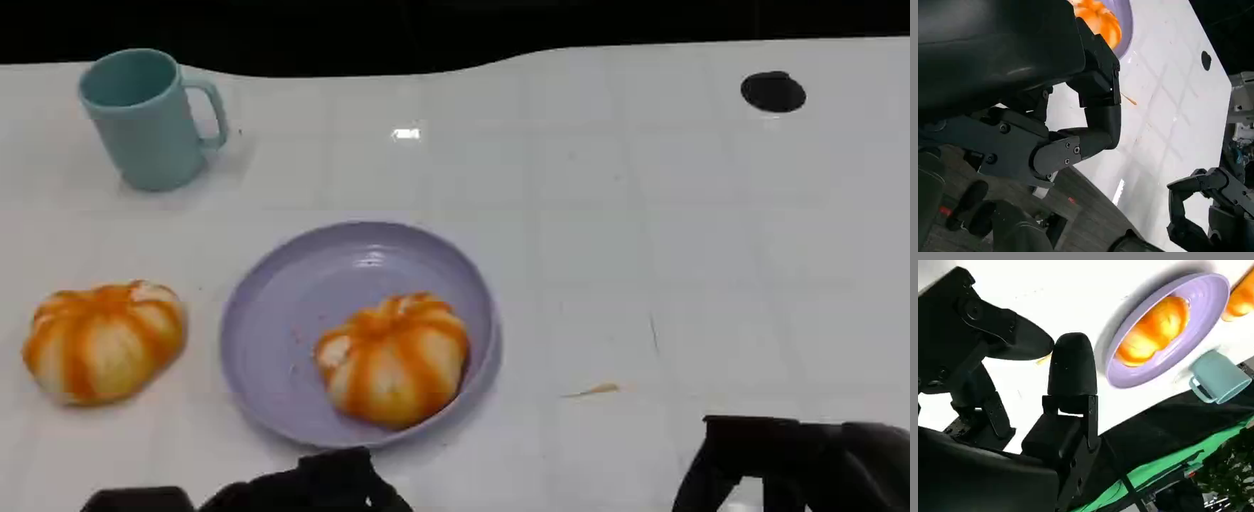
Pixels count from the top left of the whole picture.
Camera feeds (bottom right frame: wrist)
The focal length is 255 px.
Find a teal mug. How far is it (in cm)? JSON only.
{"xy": [1219, 379], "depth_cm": 50.5}
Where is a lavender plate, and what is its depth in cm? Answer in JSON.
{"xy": [1209, 295], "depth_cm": 34.4}
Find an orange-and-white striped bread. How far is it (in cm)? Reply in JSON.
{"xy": [1153, 329], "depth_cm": 30.3}
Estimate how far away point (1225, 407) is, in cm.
94.0
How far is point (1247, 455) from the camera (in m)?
3.128
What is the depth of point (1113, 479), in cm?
76.5
